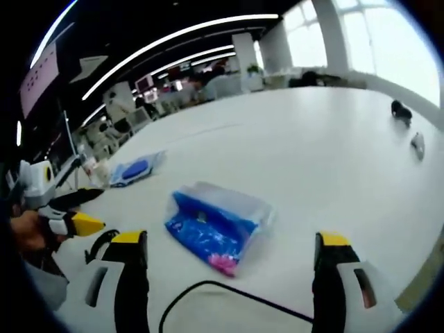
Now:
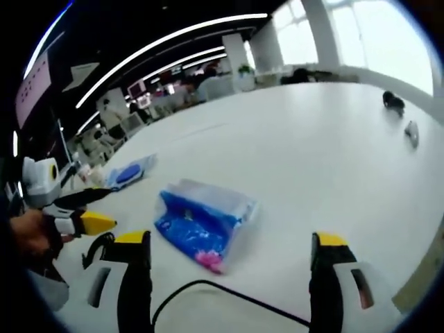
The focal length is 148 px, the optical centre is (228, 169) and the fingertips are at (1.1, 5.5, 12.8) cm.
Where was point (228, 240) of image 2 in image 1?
[243, 244]
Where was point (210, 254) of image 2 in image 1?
[224, 257]
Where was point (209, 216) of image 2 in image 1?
[225, 220]
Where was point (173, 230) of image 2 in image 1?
[185, 232]
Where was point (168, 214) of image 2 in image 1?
[179, 214]
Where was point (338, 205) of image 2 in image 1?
[345, 209]
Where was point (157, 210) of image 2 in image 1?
[168, 211]
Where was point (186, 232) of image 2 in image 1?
[198, 234]
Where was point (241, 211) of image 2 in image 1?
[258, 216]
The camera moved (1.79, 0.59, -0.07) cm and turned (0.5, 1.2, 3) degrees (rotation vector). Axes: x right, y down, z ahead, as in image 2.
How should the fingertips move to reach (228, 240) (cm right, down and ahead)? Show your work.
Match in image 1: (243, 244)
Lens distortion: too large to triangulate
Depth ≈ 14.9 cm
Right of the camera ≈ 0.0 cm
Down from the camera ≈ 7.8 cm
From the fingertips = (right, down, depth) - fingertips = (0.0, 7.8, 14.9) - (1.1, 5.5, 12.8) = (-1.1, 2.3, 2.1) cm
Would the fingertips close on that exact spot? no
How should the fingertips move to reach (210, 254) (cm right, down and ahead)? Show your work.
Match in image 1: (224, 257)
Lens distortion: too large to triangulate
Depth ≈ 14.3 cm
Right of the camera ≈ -2.0 cm
Down from the camera ≈ 9.4 cm
From the fingertips = (right, down, depth) - fingertips = (-2.0, 9.4, 14.3) - (1.1, 5.5, 12.8) = (-3.1, 3.9, 1.5) cm
Would the fingertips close on that exact spot? no
